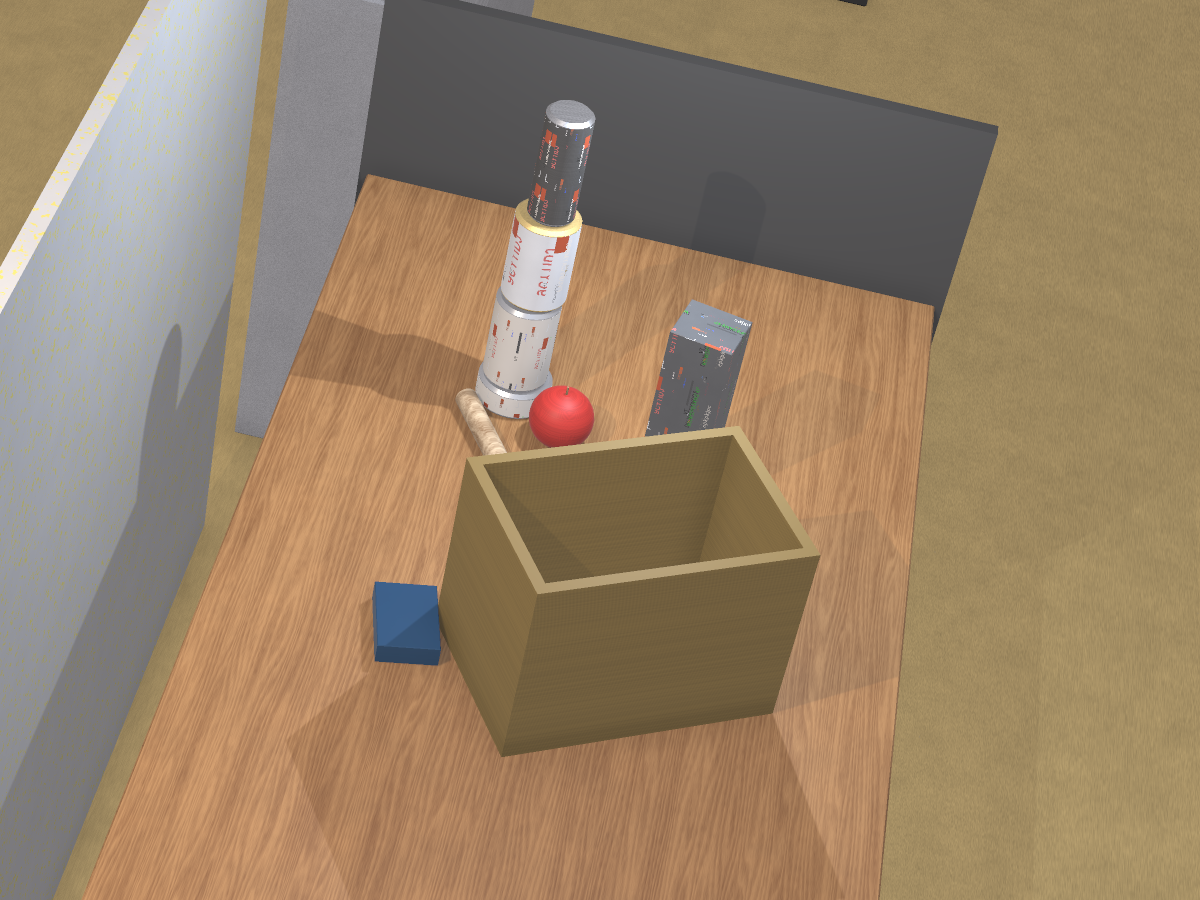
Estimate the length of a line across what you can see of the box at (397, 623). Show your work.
Actual span ≈ 6.7 cm
Edge pixels: (373, 623), (438, 623)
Span in the image = 438 - 373 = 65 px
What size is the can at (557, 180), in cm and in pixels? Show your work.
Actual span ≈ 13.9 cm
Edge pixels: (548, 225), (573, 101)
Span in the image = √((573 - 548)² + (225 - 101)²) = 126 px
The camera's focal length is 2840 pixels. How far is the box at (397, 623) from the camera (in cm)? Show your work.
Depth = focal length · actual span / span in the image = 2840 · 6.7 / 65 = 292.7 cm
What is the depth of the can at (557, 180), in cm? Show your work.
Depth = focal length · actual span / span in the image = 2840 · 13.9 / 126 = 313.3 cm
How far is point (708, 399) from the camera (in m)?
3.042
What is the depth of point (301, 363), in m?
3.222
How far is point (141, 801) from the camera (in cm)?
267.2
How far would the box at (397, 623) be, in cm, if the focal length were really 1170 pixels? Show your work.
Depth = focal length · actual span / span in the image = 1170 · 6.7 / 65 = 120.6 cm
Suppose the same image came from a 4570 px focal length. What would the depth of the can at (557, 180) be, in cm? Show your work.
Depth = focal length · actual span / span in the image = 4570 · 13.9 / 126 = 504.2 cm
